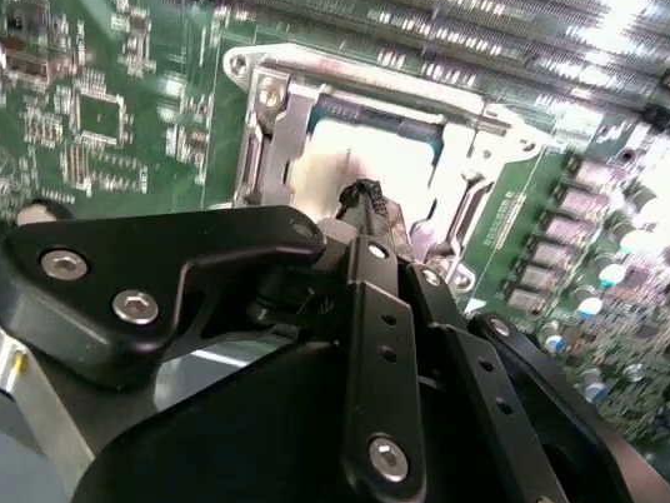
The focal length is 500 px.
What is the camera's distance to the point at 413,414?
0.074 meters

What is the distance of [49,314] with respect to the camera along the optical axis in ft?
0.222

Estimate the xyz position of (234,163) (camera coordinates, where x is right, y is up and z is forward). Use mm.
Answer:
(-35, 31, 174)

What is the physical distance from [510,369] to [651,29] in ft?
0.339

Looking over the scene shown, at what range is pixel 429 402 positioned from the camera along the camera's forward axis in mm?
92

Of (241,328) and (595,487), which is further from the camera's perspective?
(241,328)

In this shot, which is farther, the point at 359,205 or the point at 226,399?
the point at 359,205

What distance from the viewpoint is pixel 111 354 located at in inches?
2.67

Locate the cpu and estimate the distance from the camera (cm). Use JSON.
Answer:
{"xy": [368, 160], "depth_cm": 16.0}

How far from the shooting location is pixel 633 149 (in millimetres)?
156

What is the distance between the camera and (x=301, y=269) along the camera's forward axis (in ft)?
0.371

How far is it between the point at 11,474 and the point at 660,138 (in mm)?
231

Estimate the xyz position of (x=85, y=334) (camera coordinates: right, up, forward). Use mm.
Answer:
(-34, -11, 67)

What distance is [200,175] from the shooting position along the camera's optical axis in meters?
0.178

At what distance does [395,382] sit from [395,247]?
65 mm

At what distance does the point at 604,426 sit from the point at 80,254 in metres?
0.104

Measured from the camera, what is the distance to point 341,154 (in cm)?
16.0
